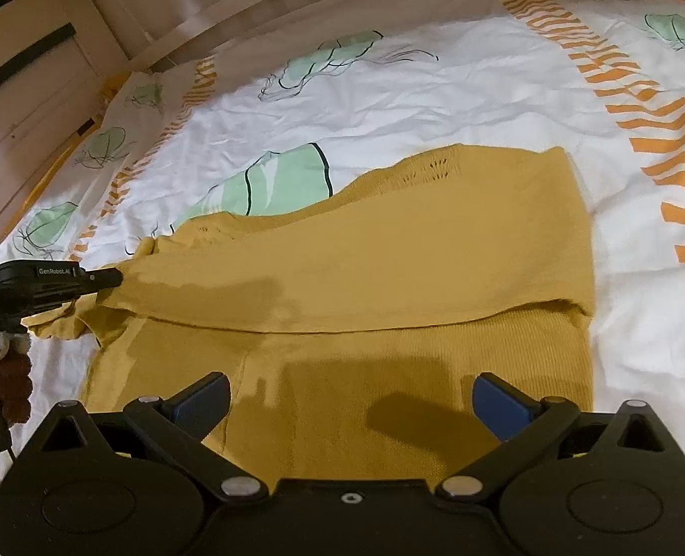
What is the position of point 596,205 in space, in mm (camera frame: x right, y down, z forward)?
(153, -46, 188)

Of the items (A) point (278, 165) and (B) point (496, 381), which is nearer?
(B) point (496, 381)

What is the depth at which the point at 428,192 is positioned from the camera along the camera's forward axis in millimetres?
244

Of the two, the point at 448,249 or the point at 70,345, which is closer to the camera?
the point at 448,249

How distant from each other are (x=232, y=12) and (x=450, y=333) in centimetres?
109.6

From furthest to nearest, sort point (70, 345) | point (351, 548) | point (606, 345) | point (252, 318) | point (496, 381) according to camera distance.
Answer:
point (70, 345)
point (252, 318)
point (606, 345)
point (496, 381)
point (351, 548)

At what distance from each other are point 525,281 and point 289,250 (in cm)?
16.2

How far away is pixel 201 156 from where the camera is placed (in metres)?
0.536

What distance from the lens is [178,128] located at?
2.377 ft

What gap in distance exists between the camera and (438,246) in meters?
0.211

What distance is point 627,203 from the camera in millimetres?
177

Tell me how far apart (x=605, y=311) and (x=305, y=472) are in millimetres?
163

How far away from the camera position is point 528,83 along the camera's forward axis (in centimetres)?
29.9

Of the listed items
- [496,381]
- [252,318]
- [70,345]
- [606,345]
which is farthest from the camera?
[70,345]

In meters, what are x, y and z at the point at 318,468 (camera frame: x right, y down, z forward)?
(-0.011, 0.086, 0.155)

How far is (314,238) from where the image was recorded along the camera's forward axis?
264 millimetres

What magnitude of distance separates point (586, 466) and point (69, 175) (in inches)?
39.06

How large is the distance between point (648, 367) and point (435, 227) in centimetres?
14.5

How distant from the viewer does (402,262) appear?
8.42 inches

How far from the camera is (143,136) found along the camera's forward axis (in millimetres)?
766

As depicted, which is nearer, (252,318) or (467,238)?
(467,238)

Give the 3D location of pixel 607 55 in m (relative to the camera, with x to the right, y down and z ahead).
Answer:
(0.299, -0.260, 0.293)

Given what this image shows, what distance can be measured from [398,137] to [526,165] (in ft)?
0.386
